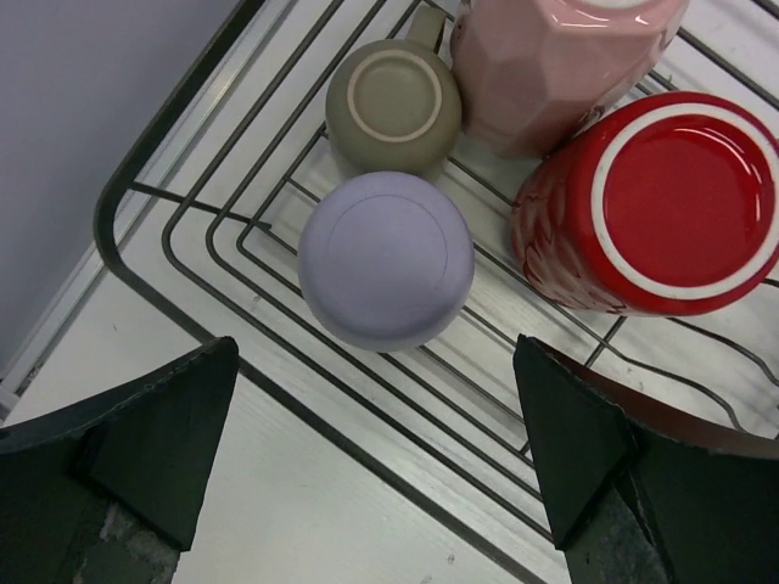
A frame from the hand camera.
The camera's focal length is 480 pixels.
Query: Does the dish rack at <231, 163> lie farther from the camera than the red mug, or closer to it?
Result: farther
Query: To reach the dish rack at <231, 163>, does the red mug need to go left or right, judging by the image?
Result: left
